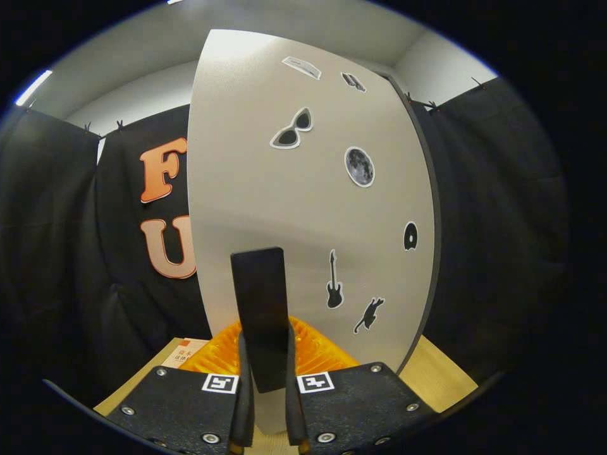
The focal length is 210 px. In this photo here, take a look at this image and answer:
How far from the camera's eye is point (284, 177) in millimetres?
157

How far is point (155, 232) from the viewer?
664mm

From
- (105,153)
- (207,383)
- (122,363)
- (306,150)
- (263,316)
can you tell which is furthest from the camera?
(105,153)

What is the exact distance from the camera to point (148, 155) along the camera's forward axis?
67.8cm

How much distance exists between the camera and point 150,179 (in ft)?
2.203

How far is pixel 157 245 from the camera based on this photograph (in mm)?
665

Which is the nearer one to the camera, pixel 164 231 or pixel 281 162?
pixel 281 162

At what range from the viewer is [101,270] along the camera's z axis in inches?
22.28

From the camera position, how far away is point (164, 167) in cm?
68.1

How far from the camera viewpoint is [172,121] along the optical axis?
0.705 m

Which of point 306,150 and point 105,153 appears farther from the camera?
point 105,153

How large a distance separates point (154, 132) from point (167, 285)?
82.2 centimetres

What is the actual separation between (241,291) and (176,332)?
89.0 cm

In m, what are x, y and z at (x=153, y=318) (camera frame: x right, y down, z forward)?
(-0.649, 0.469, 0.652)

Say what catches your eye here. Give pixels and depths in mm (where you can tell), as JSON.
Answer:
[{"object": "shoe cabinet door", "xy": [302, 208], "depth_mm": 161}, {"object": "small printed card", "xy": [185, 354]}]

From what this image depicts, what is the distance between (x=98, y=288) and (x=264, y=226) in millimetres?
982

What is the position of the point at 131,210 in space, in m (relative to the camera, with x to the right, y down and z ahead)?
(-0.723, -0.094, 0.659)

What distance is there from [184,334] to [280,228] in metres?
0.894
